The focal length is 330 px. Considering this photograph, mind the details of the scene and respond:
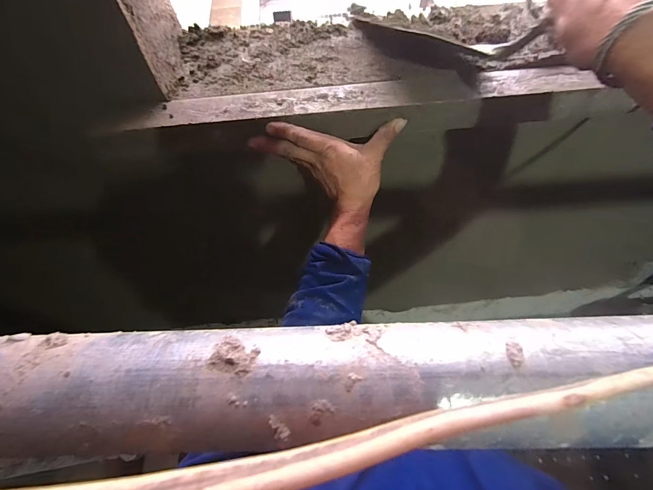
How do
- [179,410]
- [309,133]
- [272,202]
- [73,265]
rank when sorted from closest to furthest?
1. [179,410]
2. [309,133]
3. [272,202]
4. [73,265]

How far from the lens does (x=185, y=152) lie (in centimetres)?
45.4

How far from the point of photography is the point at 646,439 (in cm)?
11.2

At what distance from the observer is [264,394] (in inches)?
4.40

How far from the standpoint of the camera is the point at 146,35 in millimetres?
361

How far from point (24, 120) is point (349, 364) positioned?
2.471 feet

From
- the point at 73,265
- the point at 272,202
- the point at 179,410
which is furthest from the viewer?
the point at 73,265

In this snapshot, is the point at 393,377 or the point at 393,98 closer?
the point at 393,377

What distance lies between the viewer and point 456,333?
0.125 meters

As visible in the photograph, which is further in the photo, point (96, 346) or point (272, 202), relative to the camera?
point (272, 202)

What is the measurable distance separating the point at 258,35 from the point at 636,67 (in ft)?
1.371

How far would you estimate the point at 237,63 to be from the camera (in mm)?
437

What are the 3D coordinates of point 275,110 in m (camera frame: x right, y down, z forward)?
(-0.059, -0.156, 0.388)

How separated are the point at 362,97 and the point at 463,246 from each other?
0.604 meters

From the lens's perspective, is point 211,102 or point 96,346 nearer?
point 96,346

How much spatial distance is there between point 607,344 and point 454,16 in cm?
49.9

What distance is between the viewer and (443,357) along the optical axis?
0.116 meters

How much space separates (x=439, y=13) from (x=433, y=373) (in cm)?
52.1

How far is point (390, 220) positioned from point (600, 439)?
0.614 m

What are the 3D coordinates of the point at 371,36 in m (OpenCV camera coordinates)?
(0.058, -0.270, 0.440)

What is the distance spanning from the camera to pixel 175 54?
43.3 cm

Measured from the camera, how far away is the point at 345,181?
0.397 m

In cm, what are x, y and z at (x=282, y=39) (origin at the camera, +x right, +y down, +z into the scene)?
(-5.9, -27.6, 45.4)
